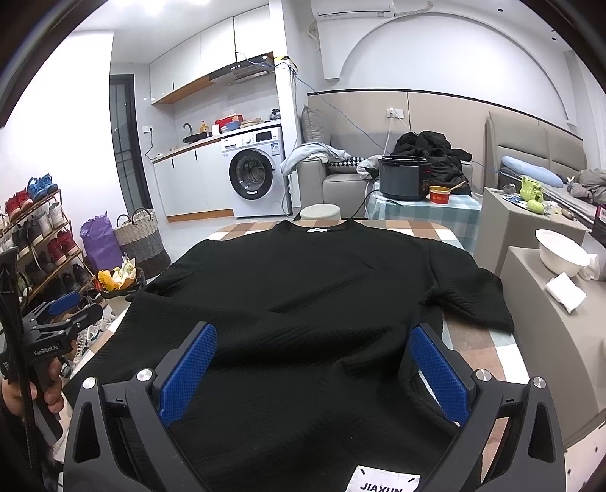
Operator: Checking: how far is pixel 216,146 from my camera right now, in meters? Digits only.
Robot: 2.45
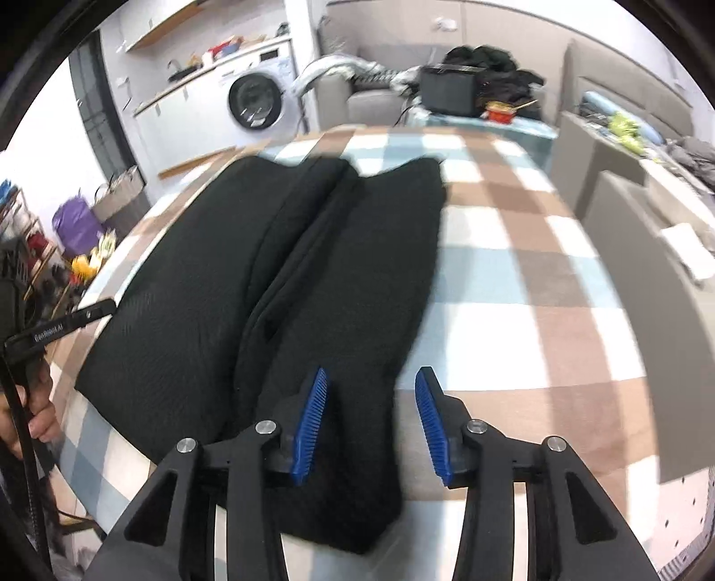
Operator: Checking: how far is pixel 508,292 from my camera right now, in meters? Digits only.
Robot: 0.21
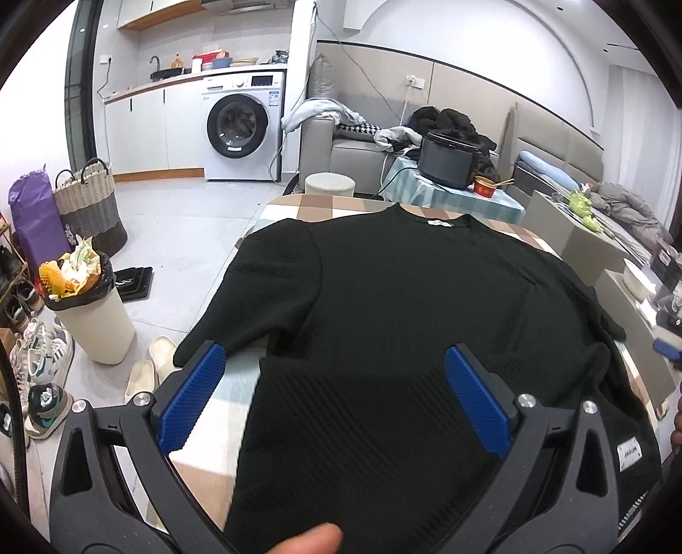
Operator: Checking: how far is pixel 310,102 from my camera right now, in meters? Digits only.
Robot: 1.64
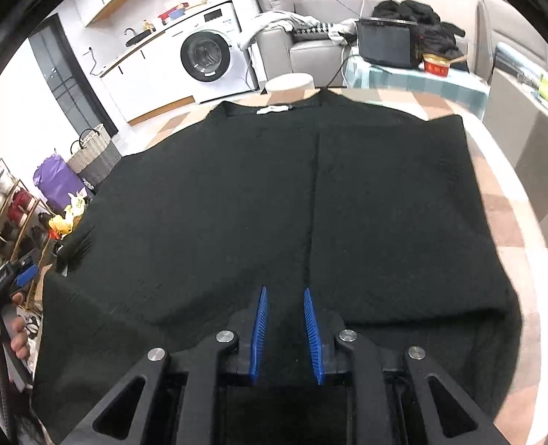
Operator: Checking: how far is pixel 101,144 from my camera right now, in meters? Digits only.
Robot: 1.22
